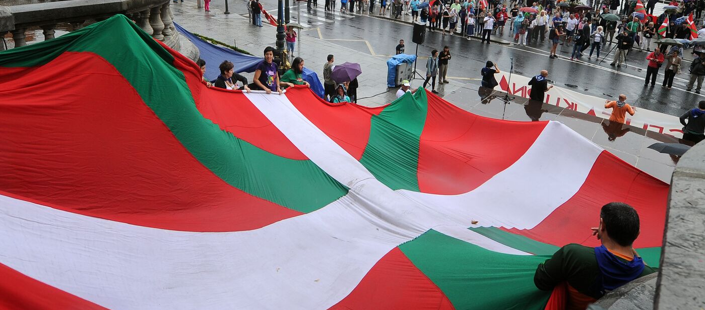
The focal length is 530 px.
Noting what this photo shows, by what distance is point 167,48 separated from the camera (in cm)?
575

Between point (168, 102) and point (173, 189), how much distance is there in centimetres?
104

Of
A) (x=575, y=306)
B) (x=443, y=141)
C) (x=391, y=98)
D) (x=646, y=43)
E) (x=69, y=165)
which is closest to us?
(x=575, y=306)

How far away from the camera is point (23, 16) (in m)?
6.75

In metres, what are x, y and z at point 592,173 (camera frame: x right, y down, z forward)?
(2.94, 0.22, 6.59)

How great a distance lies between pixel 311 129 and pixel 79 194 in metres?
3.27

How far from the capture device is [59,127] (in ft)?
13.5

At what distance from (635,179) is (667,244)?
4.95 meters

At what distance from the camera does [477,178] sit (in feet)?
21.5

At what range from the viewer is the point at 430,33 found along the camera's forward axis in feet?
90.1

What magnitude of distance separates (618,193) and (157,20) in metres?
7.73

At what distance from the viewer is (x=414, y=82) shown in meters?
18.4

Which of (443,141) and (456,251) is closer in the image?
(456,251)

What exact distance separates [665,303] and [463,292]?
2.18 metres

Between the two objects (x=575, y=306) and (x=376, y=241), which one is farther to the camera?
(x=376, y=241)

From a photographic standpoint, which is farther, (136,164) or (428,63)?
(428,63)

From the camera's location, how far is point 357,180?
561cm

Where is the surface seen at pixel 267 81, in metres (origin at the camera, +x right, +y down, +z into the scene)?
(-1.52, -1.32, 9.33)

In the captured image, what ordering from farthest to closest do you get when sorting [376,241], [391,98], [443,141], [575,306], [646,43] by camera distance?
[646,43], [391,98], [443,141], [376,241], [575,306]

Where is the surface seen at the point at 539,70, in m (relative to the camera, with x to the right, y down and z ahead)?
(7.38, -3.36, 21.03)

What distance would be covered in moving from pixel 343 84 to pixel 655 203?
8.46m

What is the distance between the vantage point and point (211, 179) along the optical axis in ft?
15.9

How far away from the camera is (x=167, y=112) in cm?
500
